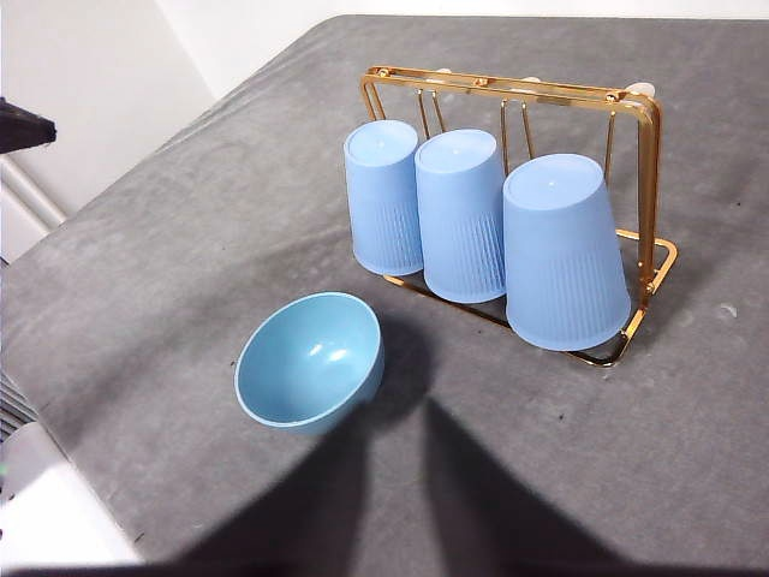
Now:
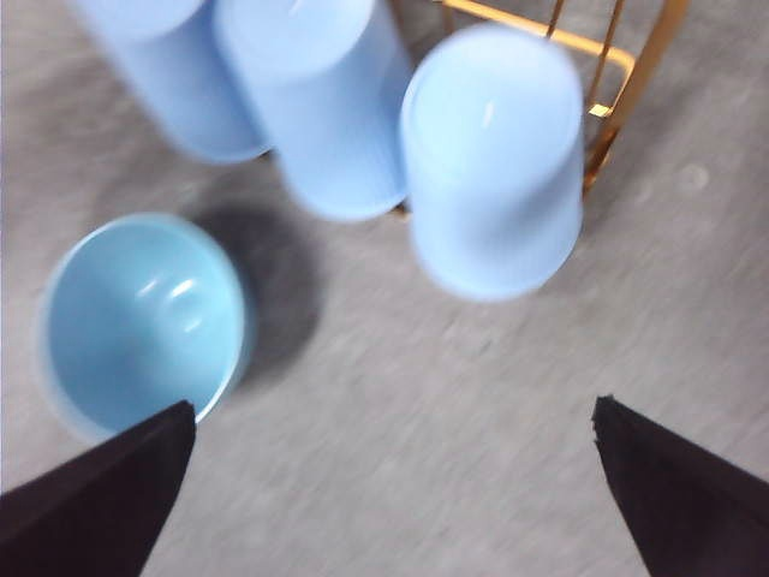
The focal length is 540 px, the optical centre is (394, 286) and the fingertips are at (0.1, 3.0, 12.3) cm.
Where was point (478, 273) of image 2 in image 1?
[552, 325]
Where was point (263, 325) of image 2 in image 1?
[386, 390]
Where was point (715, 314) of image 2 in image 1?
[755, 403]
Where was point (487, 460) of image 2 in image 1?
[559, 504]
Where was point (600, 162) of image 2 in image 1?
[649, 299]
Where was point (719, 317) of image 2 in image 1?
[759, 406]
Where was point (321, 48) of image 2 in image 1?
[463, 166]
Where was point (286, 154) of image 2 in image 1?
[429, 251]
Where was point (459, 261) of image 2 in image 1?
[539, 310]
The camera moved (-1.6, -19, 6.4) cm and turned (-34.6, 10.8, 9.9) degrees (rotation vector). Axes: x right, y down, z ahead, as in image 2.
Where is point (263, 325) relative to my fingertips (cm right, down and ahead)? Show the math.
Same point in image 1: (386, 390)
Lens distortion: small
Without the rotation = (386, 390) rotated by (34.6, -10.8, -9.9) degrees = (265, 58)
Shift in y = 58 - 325 = -267 px
Pixels from centre = 58 - 286 = -228 px
Depth = (focal length × move down - pixels from centre × move ahead) / shift = (540 × (-19) - (-228) × 6.4) / (-267) = (-10260 - (-1459.2)) / (-267) = -8800.8 / (-267) = 33.0 cm
Right of the camera = (x - centre x) × depth / focal length = (263 - 394) × 33.0 / 540 = -8.0 cm
Down from the camera = (y - centre y) × depth / focal length = (325 - 286) × 33.0 / 540 = 2.4 cm
From the fingertips = (right, down, depth) - fingertips = (-8.0, 2.4, 33.0) - (0.1, 3.0, 12.3) = (-8.1, -0.6, 20.7) cm
Between the fingers? no
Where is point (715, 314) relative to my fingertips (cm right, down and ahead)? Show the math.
Same point in image 1: (755, 403)
Lens distortion: small
Without the rotation = (755, 403) rotated by (34.6, -10.8, -9.9) degrees = (630, 12)
Shift in y = 12 - 314 = -302 px
Pixels from centre = 12 - 286 = -274 px
Depth = (focal length × move down - pixels from centre × move ahead) / shift = (540 × (-19) - (-274) × 6.4) / (-302) = (-10260 - (-1753.6)) / (-302) = -8506.4 / (-302) = 28.2 cm
Right of the camera = (x - centre x) × depth / focal length = (715 - 394) × 28.2 / 540 = 16.8 cm
Down from the camera = (y - centre y) × depth / focal length = (314 - 286) × 28.2 / 540 = 1.5 cm
From the fingertips = (right, down, depth) - fingertips = (16.8, 1.5, 28.2) - (0.1, 3.0, 12.3) = (16.7, -1.5, 15.9) cm
Between the fingers? no
